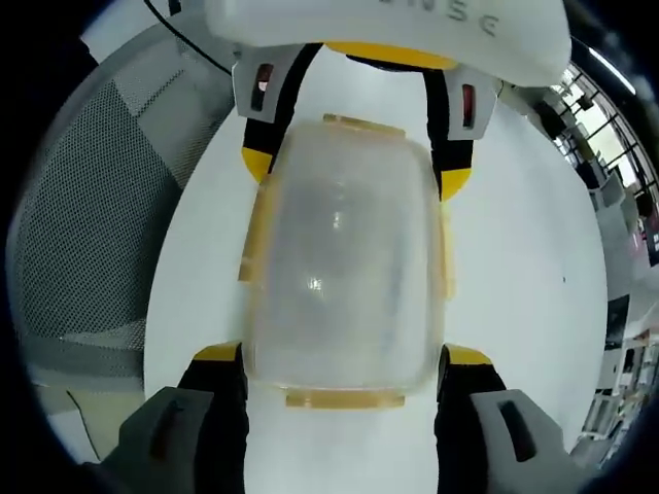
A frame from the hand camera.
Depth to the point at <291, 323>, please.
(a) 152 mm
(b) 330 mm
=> a
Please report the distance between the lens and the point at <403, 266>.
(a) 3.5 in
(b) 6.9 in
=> b
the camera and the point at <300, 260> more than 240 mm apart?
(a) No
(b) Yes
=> a
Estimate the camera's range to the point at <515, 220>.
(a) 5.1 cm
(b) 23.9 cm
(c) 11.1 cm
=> b
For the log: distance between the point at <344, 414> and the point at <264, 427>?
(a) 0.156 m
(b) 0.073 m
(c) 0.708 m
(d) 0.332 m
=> b
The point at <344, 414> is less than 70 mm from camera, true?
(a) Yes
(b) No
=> b
